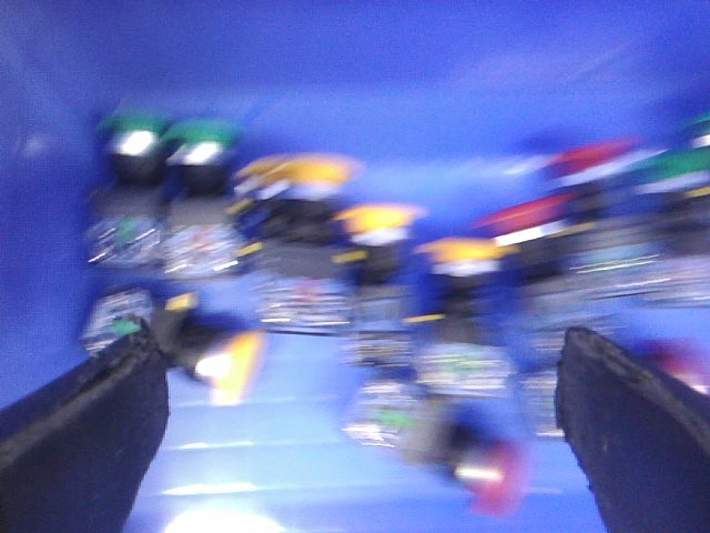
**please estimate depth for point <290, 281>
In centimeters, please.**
25

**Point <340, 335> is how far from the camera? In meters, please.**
0.27

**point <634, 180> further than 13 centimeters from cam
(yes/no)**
Yes

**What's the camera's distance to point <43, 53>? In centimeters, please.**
22

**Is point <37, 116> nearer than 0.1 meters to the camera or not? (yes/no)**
No

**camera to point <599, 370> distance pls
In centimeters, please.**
9

